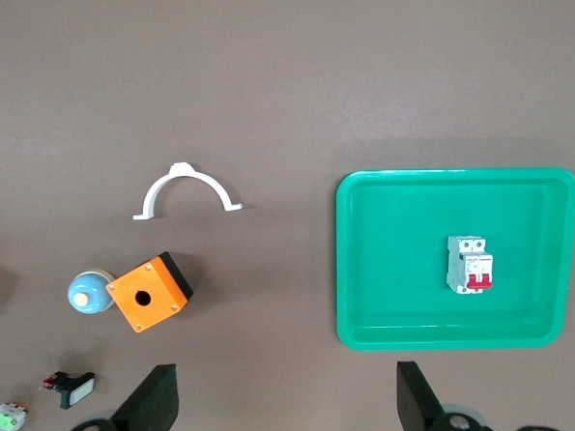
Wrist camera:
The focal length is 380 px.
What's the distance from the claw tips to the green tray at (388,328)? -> Close to 43.5 cm.
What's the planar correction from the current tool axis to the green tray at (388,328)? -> Go 13.1 cm to the right and 13.1 cm down.
